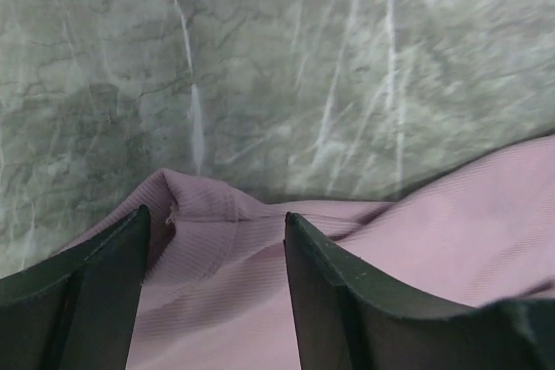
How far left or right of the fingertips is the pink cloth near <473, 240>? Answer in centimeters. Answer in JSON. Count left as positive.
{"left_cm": -15.3}
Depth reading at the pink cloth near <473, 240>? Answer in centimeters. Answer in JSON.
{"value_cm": 24.3}
